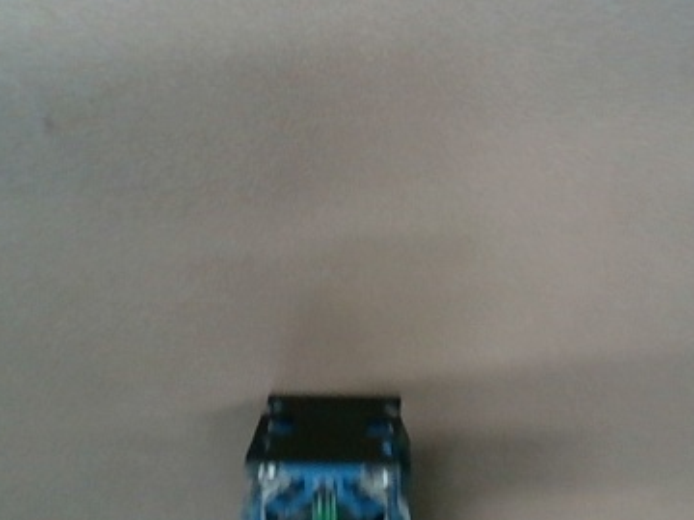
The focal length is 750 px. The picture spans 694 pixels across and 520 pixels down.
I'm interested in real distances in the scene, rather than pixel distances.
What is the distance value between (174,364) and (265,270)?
0.034 m

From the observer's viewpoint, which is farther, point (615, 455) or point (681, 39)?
point (615, 455)

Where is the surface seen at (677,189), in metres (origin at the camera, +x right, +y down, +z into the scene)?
(0.071, -0.015, 0.155)

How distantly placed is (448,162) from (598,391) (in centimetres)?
6.7

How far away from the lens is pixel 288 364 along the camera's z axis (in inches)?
6.99

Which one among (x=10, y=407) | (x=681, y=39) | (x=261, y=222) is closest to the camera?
(x=681, y=39)

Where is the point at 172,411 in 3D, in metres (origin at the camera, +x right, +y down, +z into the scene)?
(-0.042, 0.037, 0.184)

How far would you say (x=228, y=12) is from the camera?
0.489 feet

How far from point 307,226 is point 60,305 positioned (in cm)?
6.0

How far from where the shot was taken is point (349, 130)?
156 mm

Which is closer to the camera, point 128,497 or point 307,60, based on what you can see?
point 307,60

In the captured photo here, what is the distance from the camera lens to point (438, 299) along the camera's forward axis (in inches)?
6.63

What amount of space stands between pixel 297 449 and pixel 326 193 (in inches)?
2.19

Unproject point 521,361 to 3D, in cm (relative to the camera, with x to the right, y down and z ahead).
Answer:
(4.1, 2.4, 17.3)

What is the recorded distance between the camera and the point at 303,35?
0.149 meters

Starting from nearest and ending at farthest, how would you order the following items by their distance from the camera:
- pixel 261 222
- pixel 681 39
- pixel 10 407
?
1. pixel 681 39
2. pixel 261 222
3. pixel 10 407

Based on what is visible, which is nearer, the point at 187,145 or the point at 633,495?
the point at 187,145

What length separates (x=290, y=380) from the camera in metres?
0.179

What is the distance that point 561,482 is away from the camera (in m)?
0.184

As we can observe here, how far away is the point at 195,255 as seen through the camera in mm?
168

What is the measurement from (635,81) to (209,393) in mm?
119

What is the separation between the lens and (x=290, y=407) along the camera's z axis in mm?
177

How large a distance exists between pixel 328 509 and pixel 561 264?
7.4 centimetres
